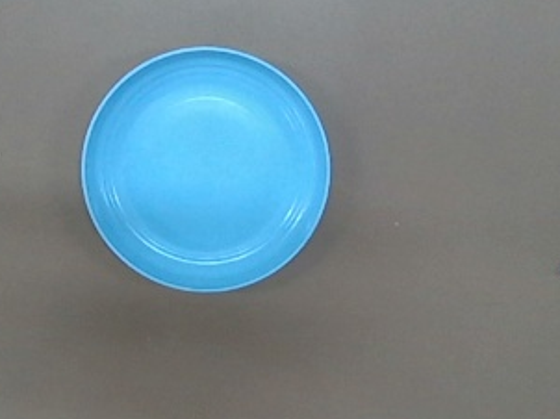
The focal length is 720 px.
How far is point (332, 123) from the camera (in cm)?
58.7
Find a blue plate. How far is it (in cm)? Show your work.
Location: (206, 149)
Endpoints: (82, 169), (329, 169)
Size in pixels = 329 - 82 = 247 px
Physical size ≈ 19.5 cm
Depth = focal length * physical size / size in pixels = 720 * 19.5 / 247 = 56.8 cm
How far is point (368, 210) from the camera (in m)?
0.60
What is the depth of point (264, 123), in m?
0.58
